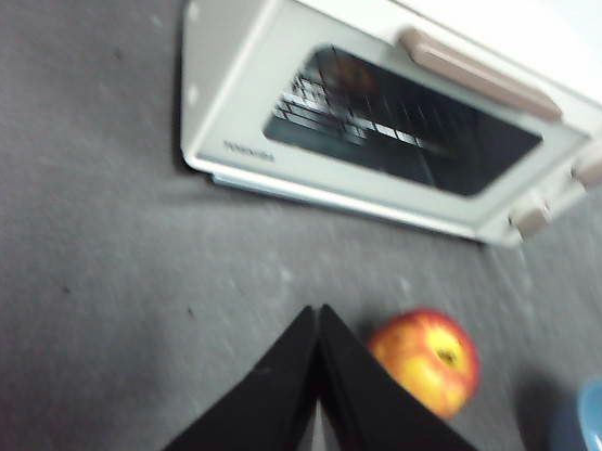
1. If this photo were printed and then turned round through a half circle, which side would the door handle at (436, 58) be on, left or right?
Left
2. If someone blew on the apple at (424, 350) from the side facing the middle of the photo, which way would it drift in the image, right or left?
Right
